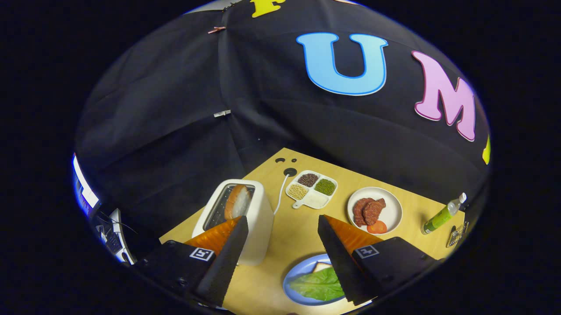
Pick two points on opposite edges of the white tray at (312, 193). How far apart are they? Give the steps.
Actual span ≈ 16.1 cm
Opposite edges: (288, 183), (330, 200)
Apparent span = sqrt((330 - 288)^2 + (200 - 183)^2) = 45 px
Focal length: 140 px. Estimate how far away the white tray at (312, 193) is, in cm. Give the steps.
Distance from the camera = focal length * actual span / apparent span = 140 * 16.1 / 45 = 50.1 cm
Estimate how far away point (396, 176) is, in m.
0.480
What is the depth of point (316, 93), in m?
0.493
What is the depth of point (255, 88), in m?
0.644
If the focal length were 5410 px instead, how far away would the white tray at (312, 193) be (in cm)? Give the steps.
Distance from the camera = focal length * actual span / apparent span = 5410 * 16.1 / 45 = 1935.6 cm
